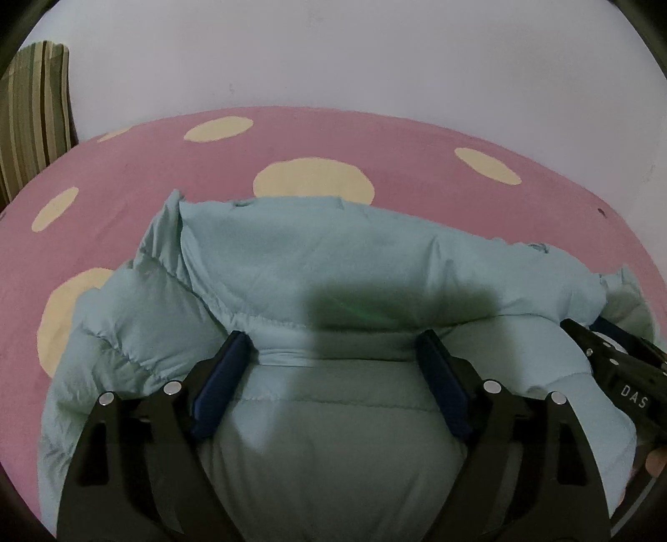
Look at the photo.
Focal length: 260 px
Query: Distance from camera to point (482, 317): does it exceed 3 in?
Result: yes
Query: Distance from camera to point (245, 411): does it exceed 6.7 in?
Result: no
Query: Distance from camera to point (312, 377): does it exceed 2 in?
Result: yes
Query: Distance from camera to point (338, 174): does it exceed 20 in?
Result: no
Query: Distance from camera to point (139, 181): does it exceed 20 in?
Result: no
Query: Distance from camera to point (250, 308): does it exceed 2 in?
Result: yes
